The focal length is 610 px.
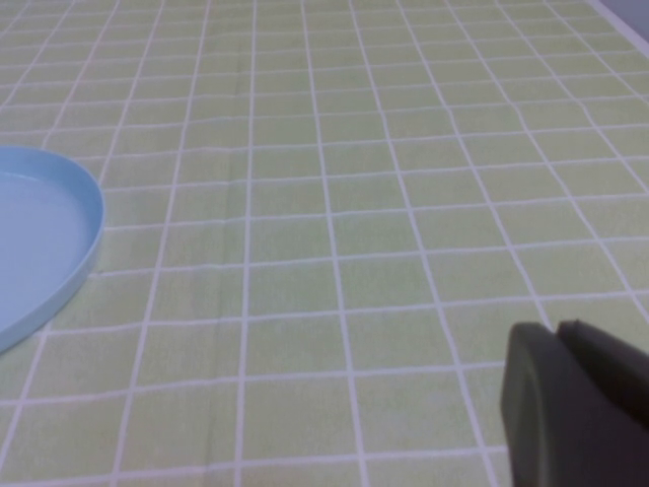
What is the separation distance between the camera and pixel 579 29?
1.938ft

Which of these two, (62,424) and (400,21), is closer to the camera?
(62,424)

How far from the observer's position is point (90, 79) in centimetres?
54.3

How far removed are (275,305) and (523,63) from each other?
0.350 metres

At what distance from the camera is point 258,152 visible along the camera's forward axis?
444 mm

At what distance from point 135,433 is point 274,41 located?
1.418 ft

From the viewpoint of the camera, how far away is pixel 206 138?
0.461 m

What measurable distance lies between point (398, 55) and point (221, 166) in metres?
0.225

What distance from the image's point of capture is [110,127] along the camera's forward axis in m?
0.478

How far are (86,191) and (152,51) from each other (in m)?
0.248

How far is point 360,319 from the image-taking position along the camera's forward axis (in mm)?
319

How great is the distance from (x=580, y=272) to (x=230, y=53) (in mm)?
382

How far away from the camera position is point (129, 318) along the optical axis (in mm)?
325

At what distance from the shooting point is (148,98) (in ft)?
1.681

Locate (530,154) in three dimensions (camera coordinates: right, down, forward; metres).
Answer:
(0.145, -0.071, 0.432)

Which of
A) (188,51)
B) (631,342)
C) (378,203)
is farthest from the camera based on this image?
(188,51)

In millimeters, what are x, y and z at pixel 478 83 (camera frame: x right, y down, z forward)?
(129, -144, 514)

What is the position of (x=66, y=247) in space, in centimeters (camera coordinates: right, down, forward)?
(-15.1, -0.6, 36.5)

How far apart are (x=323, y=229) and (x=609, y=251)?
0.165 metres

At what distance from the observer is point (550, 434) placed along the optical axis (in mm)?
80

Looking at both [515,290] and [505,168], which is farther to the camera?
[505,168]

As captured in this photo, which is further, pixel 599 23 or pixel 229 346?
pixel 599 23

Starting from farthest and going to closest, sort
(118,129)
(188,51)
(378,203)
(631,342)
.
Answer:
1. (188,51)
2. (118,129)
3. (378,203)
4. (631,342)
